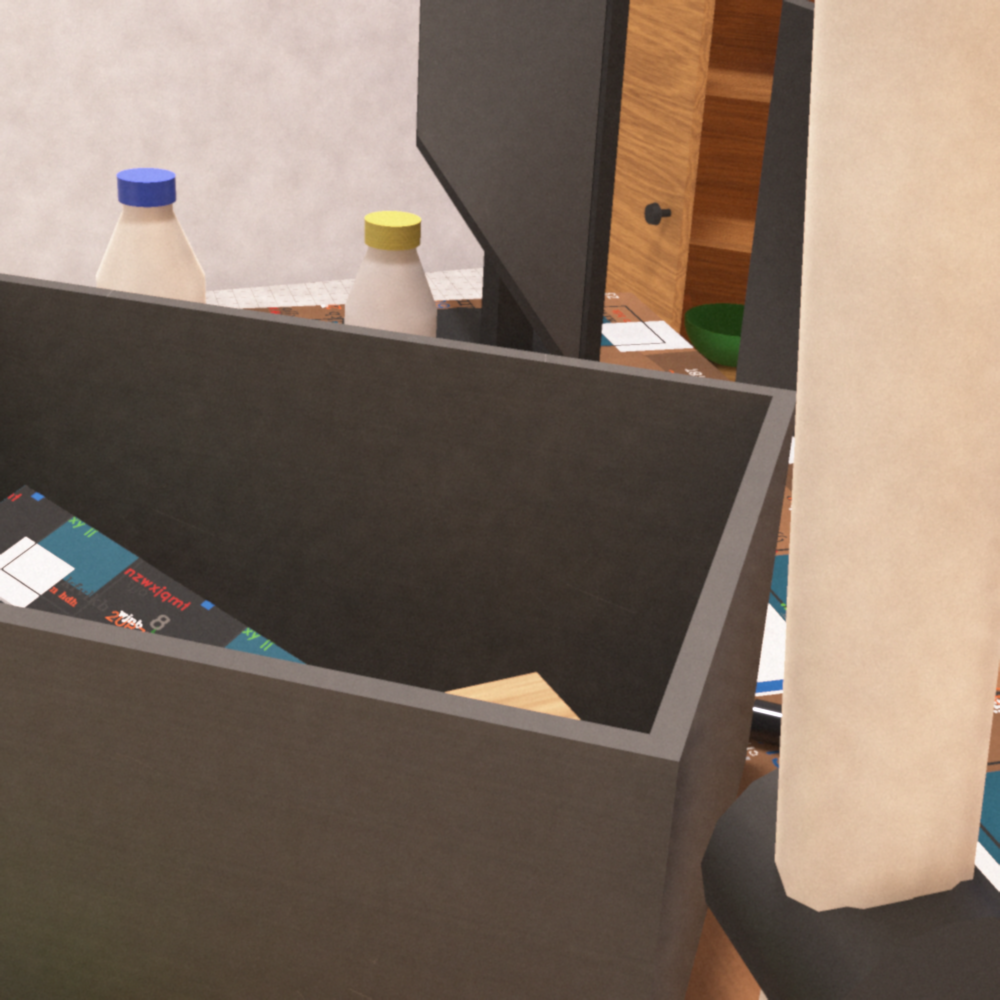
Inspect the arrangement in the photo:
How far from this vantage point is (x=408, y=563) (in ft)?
2.200

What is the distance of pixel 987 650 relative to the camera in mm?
294

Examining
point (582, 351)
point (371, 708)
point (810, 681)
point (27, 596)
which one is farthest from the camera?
point (582, 351)

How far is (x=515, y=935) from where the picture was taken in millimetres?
409

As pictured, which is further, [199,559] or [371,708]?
[199,559]

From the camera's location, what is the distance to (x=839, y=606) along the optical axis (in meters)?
0.289

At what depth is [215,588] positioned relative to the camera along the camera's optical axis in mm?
705

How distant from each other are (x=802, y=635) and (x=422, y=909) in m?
0.161

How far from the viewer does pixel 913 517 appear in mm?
275

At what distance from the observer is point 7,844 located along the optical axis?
0.448 meters

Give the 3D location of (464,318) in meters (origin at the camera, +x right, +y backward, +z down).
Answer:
(-0.026, -1.146, -0.134)

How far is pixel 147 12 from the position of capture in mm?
2848

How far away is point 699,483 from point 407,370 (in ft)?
0.415

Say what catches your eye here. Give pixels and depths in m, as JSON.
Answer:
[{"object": "monitor", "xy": [527, 159], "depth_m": 0.883}]

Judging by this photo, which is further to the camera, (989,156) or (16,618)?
(16,618)

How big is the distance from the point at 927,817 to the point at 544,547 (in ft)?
1.154

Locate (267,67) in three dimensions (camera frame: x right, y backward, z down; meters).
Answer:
(-0.445, -2.982, -0.827)

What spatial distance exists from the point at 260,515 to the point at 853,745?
42.0cm
